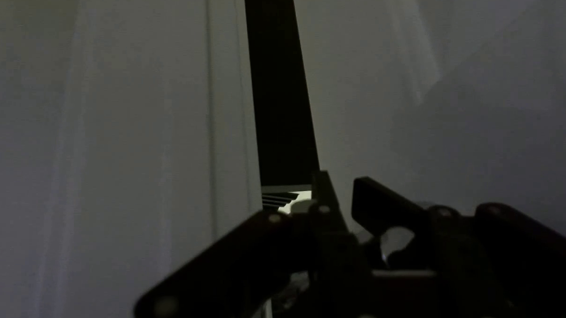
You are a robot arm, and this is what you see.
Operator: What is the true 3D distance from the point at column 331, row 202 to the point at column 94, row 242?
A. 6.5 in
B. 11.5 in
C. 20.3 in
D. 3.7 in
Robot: A
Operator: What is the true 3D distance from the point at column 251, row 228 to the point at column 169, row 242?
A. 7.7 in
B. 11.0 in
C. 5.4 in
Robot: C
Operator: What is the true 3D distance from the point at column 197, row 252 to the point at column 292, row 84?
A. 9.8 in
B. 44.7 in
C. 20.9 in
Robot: C
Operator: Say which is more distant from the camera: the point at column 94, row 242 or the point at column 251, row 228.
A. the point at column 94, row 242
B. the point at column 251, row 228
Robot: A
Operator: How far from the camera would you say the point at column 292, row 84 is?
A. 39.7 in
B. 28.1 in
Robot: B
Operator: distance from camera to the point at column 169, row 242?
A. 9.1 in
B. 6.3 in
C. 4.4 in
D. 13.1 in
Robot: A
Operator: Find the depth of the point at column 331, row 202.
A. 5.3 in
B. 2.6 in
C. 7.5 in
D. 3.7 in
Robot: A
